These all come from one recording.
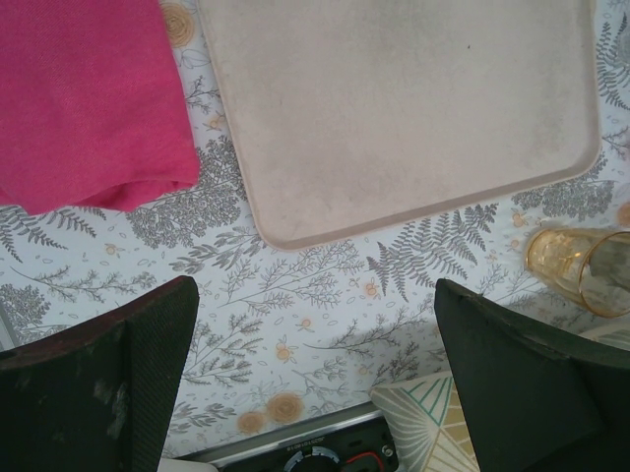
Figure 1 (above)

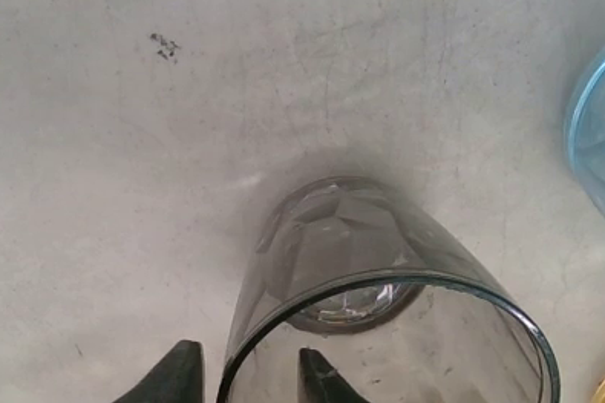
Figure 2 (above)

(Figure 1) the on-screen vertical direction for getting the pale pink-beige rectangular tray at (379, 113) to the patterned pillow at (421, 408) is down
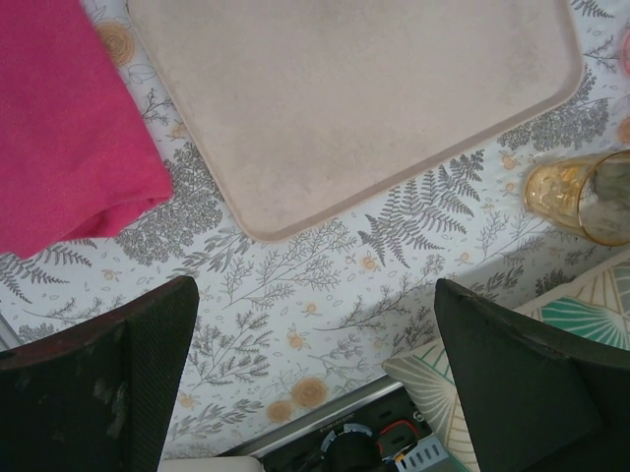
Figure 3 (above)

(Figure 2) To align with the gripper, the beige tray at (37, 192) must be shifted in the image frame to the right.
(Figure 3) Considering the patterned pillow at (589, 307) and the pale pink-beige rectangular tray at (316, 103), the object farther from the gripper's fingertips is the patterned pillow.
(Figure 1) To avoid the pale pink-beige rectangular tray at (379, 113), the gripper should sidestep left.
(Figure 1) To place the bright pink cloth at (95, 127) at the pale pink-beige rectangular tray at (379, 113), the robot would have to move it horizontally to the right in the image.
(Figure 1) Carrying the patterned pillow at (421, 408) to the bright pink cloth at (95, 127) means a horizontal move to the left in the frame.
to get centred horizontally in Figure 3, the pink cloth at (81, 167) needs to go right.
